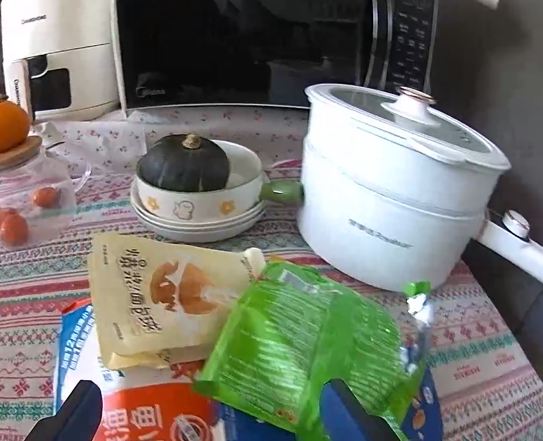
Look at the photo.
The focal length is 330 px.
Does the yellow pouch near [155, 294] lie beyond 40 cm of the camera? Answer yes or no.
no

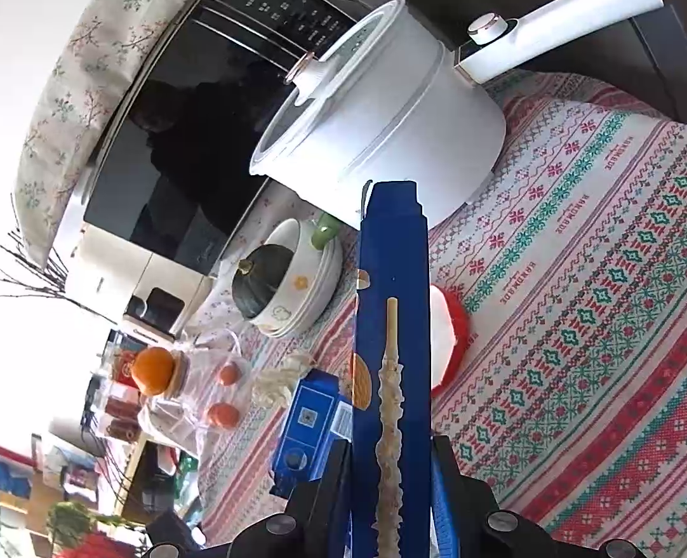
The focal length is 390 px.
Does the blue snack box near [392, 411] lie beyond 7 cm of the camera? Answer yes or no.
yes

